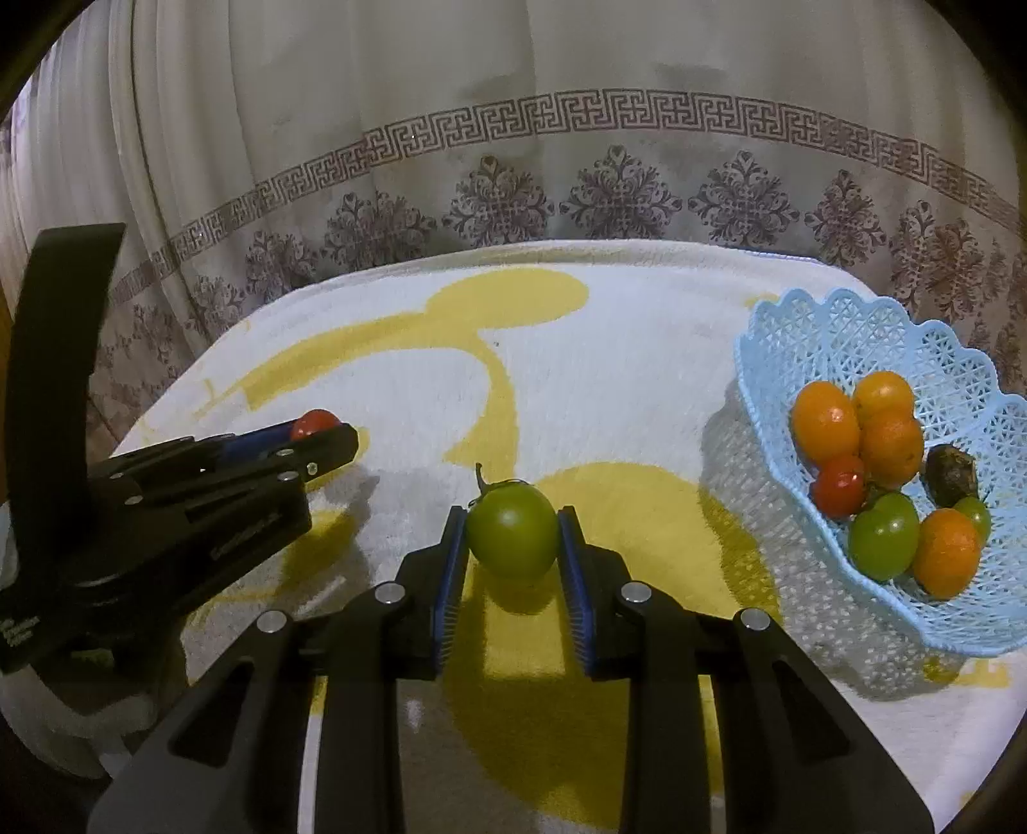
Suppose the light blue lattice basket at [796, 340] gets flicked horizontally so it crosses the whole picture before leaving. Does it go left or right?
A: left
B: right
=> A
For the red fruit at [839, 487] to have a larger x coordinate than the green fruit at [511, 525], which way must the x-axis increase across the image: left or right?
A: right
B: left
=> A
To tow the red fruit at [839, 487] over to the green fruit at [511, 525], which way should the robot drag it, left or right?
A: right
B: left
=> B
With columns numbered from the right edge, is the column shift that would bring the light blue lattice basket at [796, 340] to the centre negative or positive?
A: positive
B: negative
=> A
